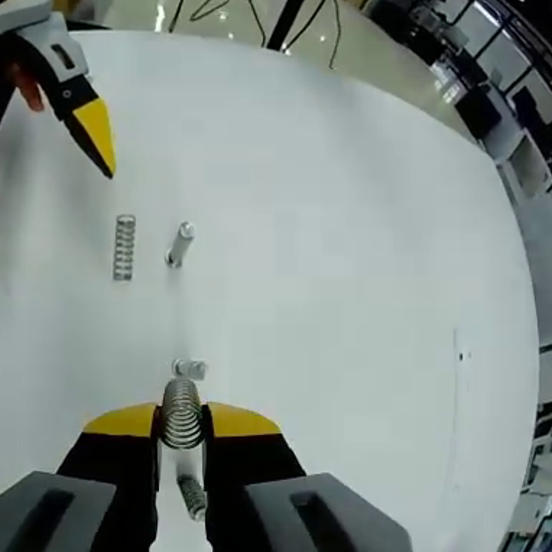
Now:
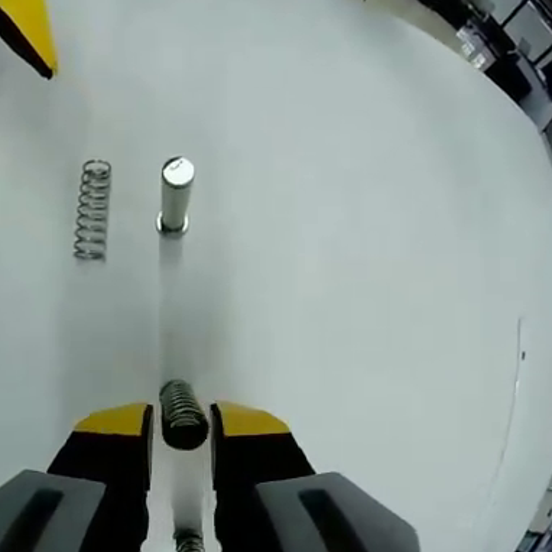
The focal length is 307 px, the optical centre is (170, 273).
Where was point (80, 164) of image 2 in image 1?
[114, 216]
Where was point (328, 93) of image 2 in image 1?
[286, 159]
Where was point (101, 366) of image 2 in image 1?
[131, 352]
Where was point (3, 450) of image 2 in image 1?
[52, 421]
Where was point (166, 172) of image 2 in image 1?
[181, 229]
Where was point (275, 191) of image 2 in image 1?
[243, 237]
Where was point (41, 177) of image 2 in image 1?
[83, 222]
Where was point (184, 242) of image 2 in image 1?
[183, 269]
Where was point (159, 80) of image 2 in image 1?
[164, 153]
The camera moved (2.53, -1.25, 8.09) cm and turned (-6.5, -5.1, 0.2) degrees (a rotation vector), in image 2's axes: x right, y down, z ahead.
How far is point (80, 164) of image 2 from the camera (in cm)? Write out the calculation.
In image 1: (114, 216)
Lens distortion: too large to triangulate
Estimated depth ≈ 16.4 cm
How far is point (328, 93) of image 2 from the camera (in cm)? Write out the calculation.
In image 1: (286, 159)
Lens distortion: too large to triangulate
Estimated depth ≈ 18.5 cm
